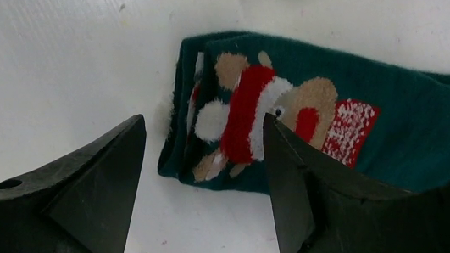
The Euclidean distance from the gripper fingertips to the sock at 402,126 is 10.4 centimeters.
